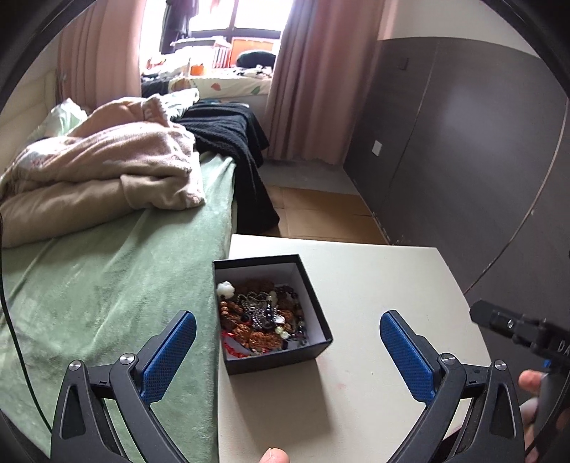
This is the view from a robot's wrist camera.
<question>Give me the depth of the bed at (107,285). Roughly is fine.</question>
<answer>233 millimetres.</answer>
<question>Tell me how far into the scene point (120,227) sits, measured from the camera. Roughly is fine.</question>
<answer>313 millimetres.</answer>
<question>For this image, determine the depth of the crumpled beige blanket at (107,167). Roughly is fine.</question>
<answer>300 millimetres.</answer>
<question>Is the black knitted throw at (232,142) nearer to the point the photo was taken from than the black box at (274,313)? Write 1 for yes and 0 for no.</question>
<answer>0</answer>
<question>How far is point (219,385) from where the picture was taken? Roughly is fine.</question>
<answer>188 millimetres.</answer>
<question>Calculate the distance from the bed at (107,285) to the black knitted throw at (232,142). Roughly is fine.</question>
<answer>532 millimetres.</answer>
